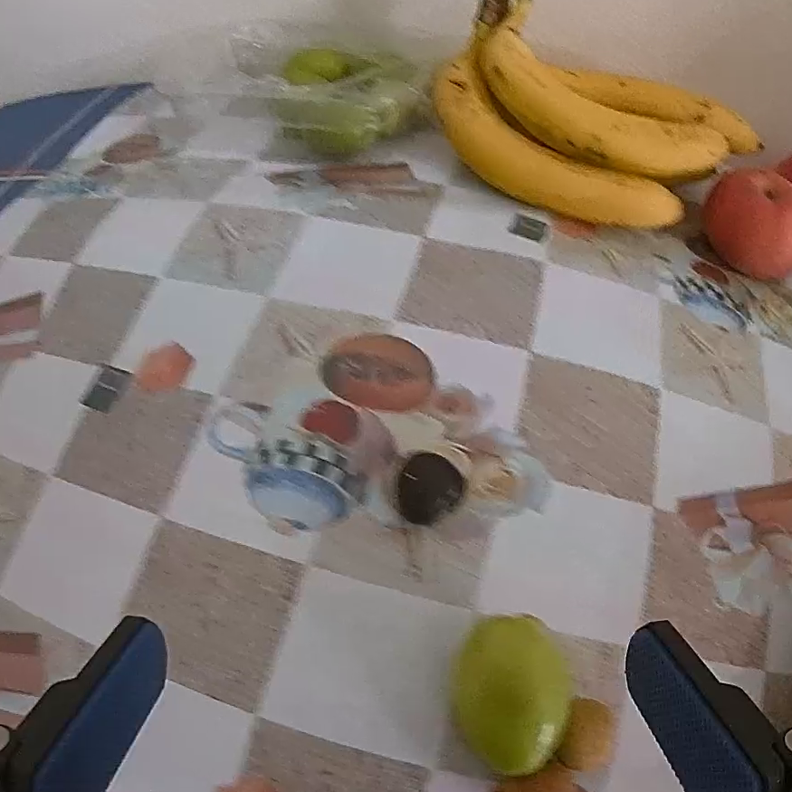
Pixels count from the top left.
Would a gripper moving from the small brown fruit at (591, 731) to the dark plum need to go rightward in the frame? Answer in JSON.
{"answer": "no"}

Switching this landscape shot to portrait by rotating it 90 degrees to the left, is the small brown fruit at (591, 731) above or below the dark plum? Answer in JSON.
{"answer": "above"}

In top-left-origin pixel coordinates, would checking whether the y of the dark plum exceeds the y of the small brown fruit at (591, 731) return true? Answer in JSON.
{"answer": "no"}

